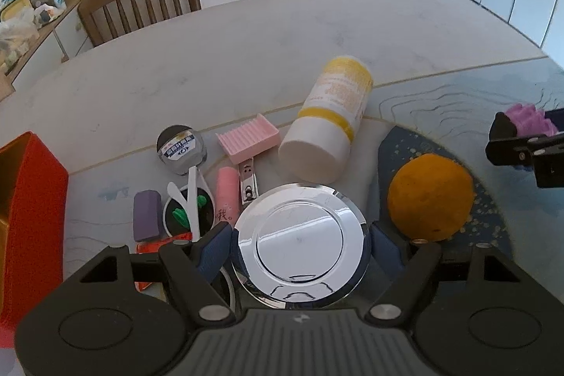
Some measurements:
7 centimetres of clearance, enough for the pink comb-like tray at (257, 135)? Yes or no?
Answer: yes
Which is more close to camera, the pink comb-like tray at (257, 135) or the round shiny chrome lid at (304, 244)?
Answer: the round shiny chrome lid
